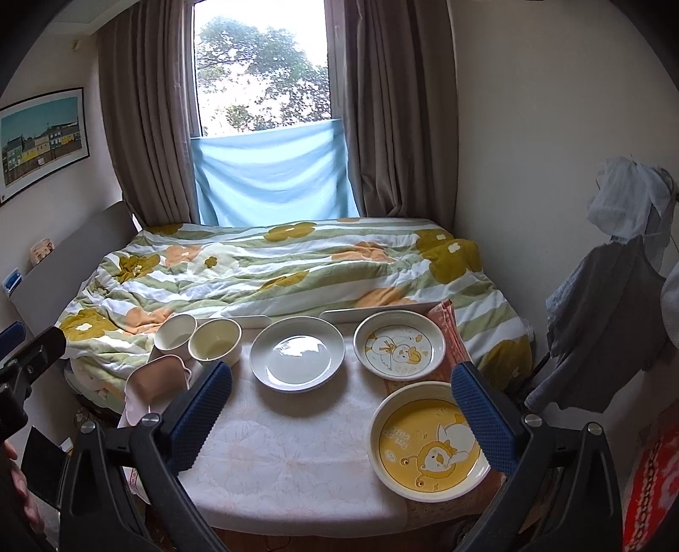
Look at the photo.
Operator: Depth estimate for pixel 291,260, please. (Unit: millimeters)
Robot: Roughly 1104 millimeters.
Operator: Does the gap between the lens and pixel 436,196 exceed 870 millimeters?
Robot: Yes.
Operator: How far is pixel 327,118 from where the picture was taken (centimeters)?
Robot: Looks like 145.0 centimeters.
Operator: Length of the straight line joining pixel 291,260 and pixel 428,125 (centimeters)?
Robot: It's about 115.2 centimeters.
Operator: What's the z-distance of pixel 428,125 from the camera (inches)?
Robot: Pixel 428,125 sits about 50.3 inches away.
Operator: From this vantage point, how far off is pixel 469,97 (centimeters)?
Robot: It's roughly 104.9 centimeters from the lens.
